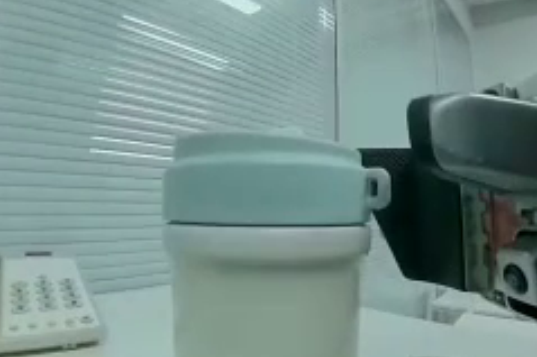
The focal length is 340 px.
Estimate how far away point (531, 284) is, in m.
0.146
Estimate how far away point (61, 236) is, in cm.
49.9
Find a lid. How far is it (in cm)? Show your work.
Location: (228, 176)
Edges: (270, 133), (270, 223)
Size in the image = 223 - 133 = 90 px
Real size ≈ 3.2 cm
Depth = focal length · real size / size in the image = 340 · 3.2 / 90 = 12.1 cm
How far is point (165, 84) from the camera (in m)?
0.619
